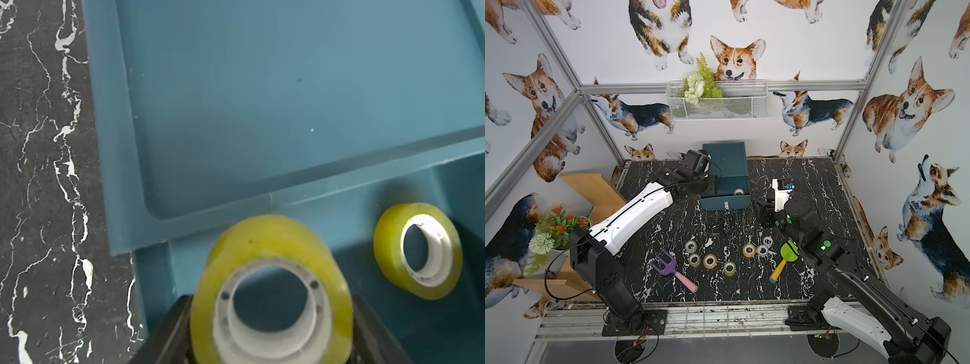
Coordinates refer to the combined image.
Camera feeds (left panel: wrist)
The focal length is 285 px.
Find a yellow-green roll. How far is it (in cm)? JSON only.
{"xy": [270, 235], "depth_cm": 8.5}
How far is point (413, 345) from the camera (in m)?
0.16
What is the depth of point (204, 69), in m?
0.11
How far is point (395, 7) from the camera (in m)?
0.14
